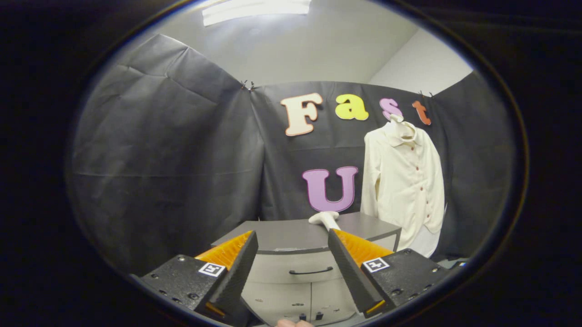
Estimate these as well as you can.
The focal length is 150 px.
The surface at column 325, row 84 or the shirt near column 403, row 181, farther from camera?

The surface at column 325, row 84

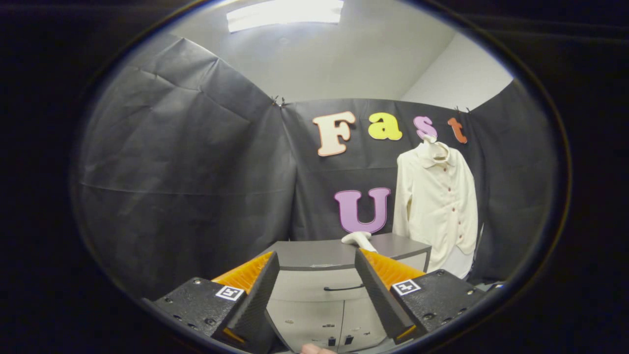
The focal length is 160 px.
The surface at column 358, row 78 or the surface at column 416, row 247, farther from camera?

The surface at column 358, row 78

